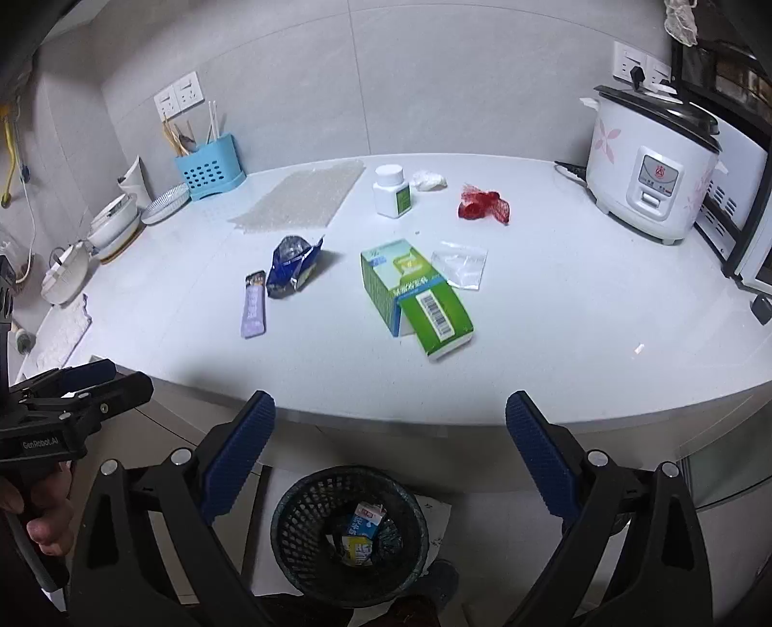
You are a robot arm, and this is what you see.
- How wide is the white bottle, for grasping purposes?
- Approximately 5 cm.
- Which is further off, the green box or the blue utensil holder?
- The blue utensil holder.
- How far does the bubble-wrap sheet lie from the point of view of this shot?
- Approximately 48 cm.
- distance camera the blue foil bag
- Approximately 31 cm.
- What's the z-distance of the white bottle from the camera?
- Approximately 37 cm.
